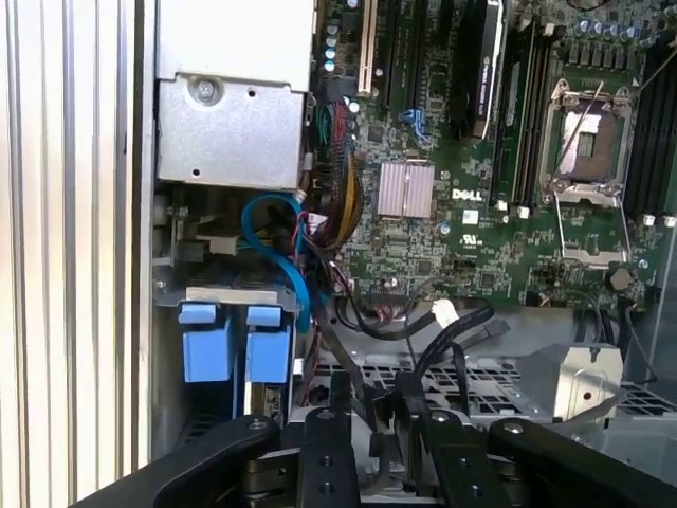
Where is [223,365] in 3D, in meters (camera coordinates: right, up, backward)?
(-0.058, -0.053, -0.209)

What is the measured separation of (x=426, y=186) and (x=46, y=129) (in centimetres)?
30.6

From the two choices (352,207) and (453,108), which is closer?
(352,207)

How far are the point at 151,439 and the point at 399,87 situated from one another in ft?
0.95

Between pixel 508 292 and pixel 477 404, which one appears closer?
pixel 477 404

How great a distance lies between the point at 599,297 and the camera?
14.65 inches

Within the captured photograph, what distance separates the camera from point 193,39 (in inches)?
6.91

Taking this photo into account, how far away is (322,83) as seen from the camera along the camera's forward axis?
0.29 meters

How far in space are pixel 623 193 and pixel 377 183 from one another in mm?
218

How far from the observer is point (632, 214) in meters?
0.35

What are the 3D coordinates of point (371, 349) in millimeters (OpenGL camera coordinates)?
(28, -80, -368)

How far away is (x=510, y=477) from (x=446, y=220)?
0.871 feet

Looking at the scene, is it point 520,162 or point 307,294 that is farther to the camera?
point 520,162

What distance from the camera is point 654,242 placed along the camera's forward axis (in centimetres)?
37.2

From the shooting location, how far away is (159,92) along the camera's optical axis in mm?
179

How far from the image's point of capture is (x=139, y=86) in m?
0.17

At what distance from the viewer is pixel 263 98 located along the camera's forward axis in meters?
0.18

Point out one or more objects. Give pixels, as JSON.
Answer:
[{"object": "blue wire", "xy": [289, 269]}]
